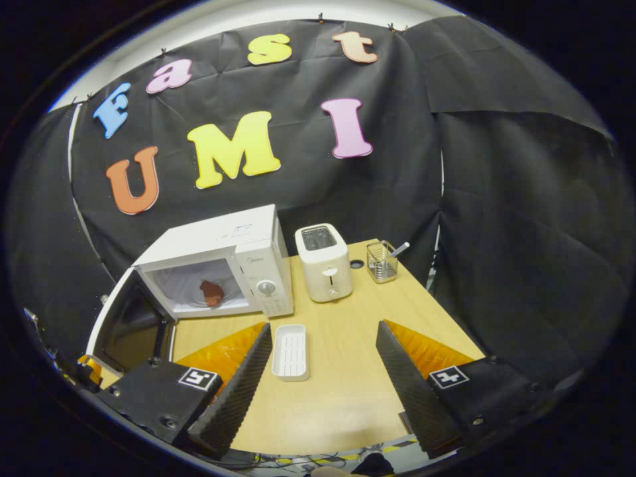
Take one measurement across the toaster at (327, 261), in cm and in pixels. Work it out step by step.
Real span ≈ 11.8 cm
Opposite edges: (302, 267), (349, 257)
Apparent span = sqrt((349 - 302)^2 + (267 - 257)^2) = 48 px
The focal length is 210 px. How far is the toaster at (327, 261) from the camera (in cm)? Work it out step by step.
Distance from the camera = focal length * real span / apparent span = 210 * 11.8 / 48 = 51.6 cm
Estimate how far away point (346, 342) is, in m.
0.428
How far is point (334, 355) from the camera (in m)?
0.399
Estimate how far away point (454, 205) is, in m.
0.820
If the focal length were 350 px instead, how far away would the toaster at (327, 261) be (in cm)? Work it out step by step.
Distance from the camera = focal length * real span / apparent span = 350 * 11.8 / 48 = 86.0 cm
